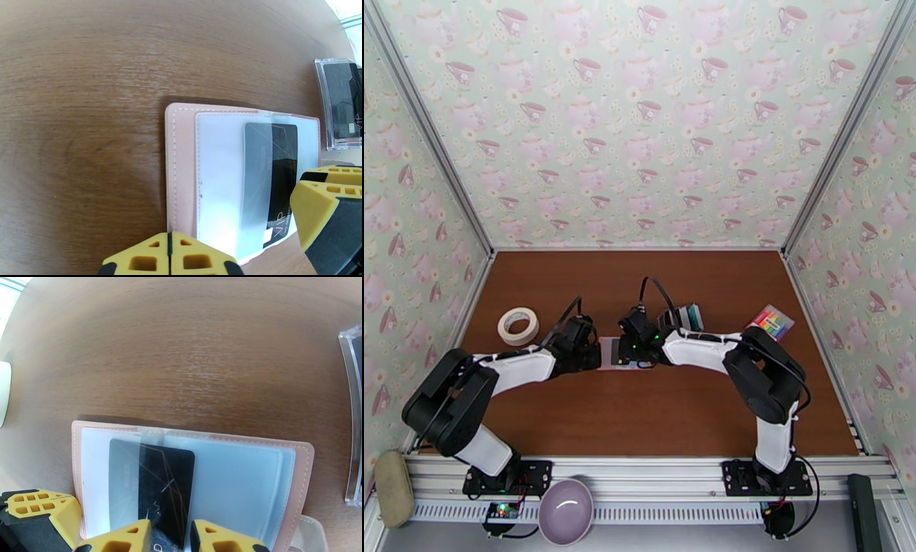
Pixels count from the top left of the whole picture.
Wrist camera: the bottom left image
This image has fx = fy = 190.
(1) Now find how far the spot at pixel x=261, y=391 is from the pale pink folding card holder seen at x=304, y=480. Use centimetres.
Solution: ~5.5 cm
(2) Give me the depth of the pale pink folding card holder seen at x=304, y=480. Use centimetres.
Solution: ~8.4 cm
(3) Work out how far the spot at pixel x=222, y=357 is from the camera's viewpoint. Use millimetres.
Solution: ~99 mm
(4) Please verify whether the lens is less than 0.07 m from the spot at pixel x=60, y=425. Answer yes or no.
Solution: no
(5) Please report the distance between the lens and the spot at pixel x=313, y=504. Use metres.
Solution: ~0.082 m
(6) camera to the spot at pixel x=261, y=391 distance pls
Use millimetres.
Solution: ~93 mm
